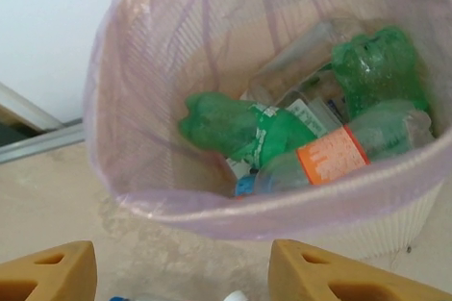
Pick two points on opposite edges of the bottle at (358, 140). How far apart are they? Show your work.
Real size ≈ 13.7 cm
Endpoints: (254, 180), (427, 114)
Size in pixels = √((427 - 254)² + (180 - 114)²) = 185 px
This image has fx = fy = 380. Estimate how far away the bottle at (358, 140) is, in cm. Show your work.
Depth = focal length × real size / size in pixels = 380 × 13.7 / 185 = 28.1 cm
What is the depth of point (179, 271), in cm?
52.1
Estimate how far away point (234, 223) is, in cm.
21.7
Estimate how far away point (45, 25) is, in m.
0.62
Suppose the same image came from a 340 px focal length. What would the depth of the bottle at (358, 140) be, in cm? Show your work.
Depth = focal length × real size / size in pixels = 340 × 13.7 / 185 = 25.2 cm
